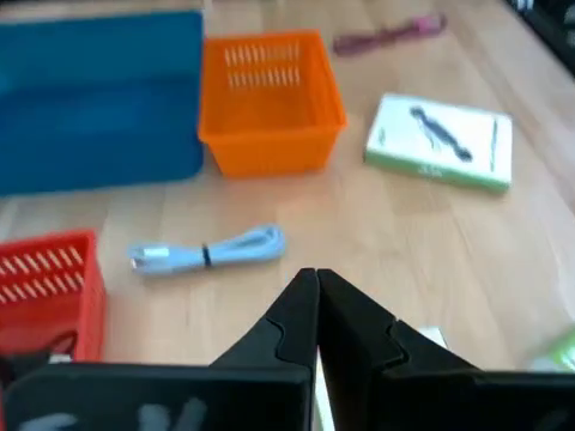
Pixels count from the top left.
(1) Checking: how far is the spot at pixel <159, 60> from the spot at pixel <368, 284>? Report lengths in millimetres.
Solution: roughly 327 millimetres
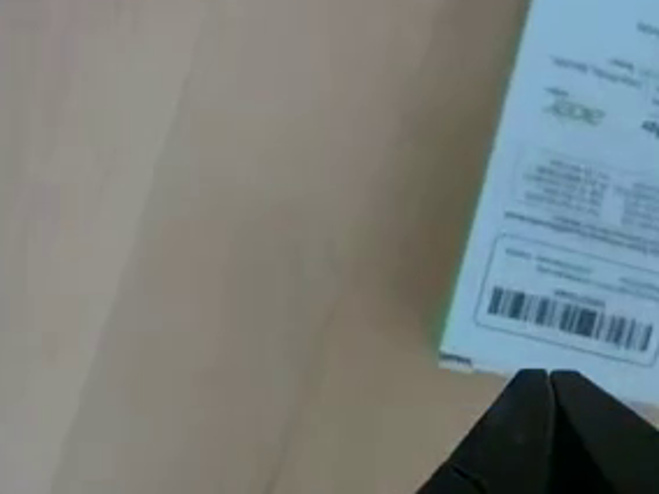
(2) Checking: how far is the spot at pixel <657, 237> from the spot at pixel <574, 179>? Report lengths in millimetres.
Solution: roughly 21 millimetres
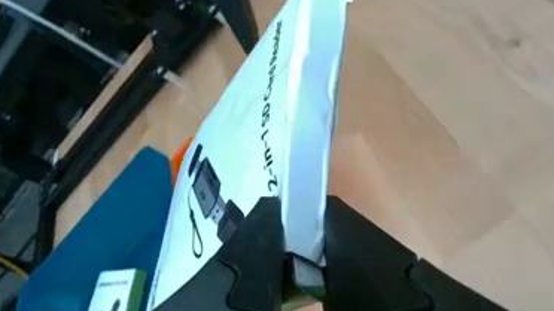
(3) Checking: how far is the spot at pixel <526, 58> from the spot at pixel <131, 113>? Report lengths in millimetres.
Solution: roughly 518 millimetres
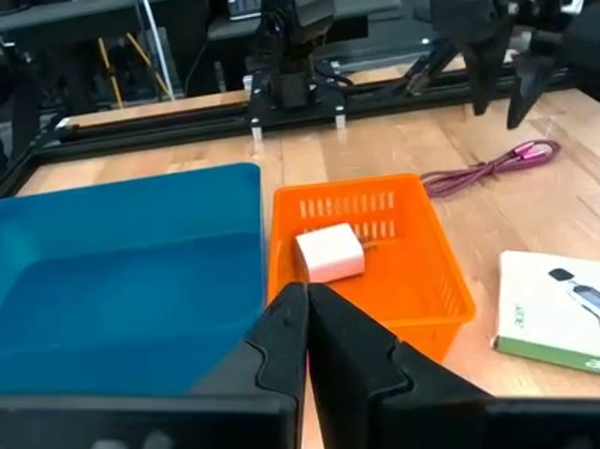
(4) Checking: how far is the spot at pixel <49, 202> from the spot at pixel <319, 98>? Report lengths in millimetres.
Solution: roughly 345 millimetres
